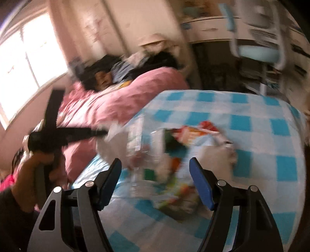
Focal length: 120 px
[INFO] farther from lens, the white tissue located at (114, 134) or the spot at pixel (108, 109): the spot at pixel (108, 109)
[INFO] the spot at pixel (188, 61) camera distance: 814 mm
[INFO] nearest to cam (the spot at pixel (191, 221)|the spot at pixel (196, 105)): the spot at pixel (191, 221)
